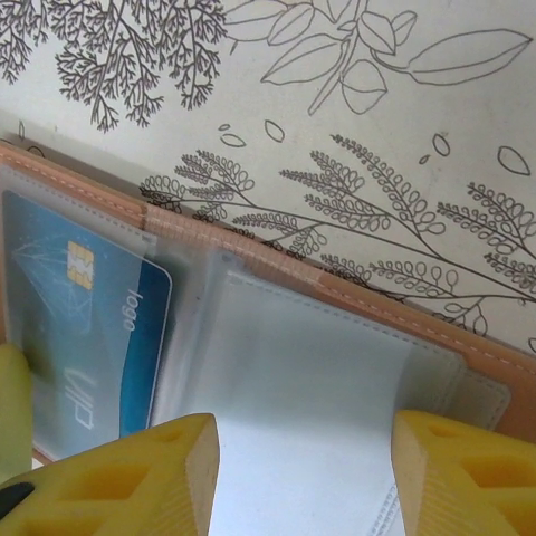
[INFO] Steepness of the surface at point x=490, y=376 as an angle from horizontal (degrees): 2
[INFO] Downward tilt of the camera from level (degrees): 62
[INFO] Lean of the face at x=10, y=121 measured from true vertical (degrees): 90
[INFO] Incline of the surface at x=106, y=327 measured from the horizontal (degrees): 0
